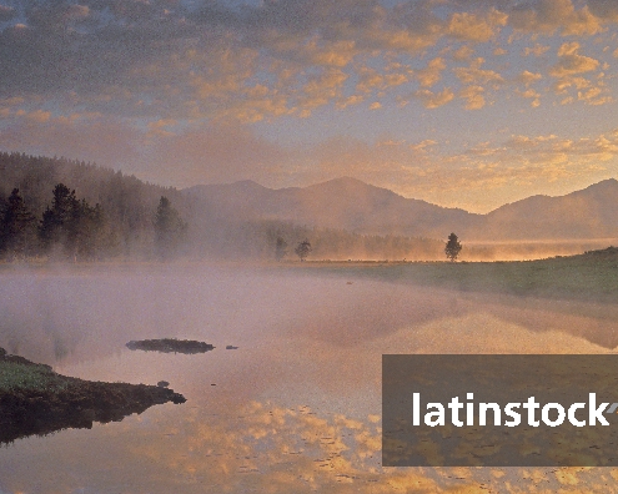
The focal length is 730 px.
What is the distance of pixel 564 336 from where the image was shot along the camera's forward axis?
135ft

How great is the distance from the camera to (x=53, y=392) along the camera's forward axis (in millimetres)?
24050

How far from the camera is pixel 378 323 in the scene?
49695mm

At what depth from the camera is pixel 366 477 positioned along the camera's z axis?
16027mm

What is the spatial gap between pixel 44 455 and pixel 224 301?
56.1 meters

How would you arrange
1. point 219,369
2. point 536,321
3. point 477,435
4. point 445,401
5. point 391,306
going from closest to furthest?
point 477,435
point 445,401
point 219,369
point 536,321
point 391,306

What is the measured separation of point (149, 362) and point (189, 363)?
1.91m

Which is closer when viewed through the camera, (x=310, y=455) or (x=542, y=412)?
(x=310, y=455)

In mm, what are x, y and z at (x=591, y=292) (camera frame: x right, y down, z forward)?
(27631, 4488, 70183)

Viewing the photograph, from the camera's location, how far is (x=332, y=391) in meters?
26.0

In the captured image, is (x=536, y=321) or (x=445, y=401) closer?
(x=445, y=401)

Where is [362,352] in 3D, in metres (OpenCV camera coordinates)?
(2.66, 5.23, 35.69)

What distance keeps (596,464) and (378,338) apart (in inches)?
964

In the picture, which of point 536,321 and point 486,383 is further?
point 536,321

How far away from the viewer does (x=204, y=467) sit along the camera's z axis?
16.9 meters

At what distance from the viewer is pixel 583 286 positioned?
245 feet

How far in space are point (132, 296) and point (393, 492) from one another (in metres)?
68.2

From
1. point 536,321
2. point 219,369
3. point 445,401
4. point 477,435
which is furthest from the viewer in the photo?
point 536,321

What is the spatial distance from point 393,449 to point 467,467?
2289 millimetres

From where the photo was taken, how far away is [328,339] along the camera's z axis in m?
40.9

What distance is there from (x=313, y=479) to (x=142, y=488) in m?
3.67

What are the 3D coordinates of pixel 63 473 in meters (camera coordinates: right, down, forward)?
(-5.67, 5.24, 16.80)

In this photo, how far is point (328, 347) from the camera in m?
37.6
